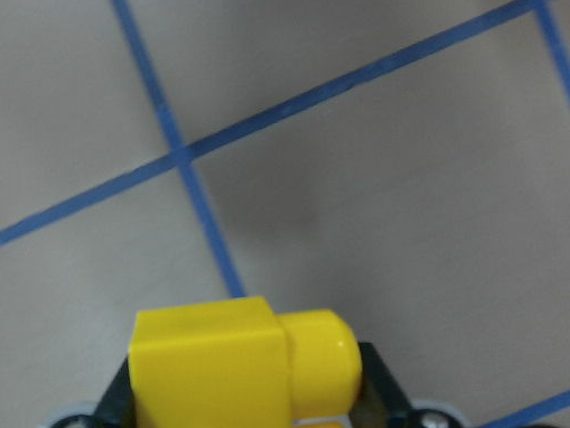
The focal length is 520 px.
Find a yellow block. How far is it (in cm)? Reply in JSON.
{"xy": [225, 372], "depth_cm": 12.3}
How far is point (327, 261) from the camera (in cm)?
33.8
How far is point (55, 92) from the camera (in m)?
0.34
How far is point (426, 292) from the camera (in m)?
0.34
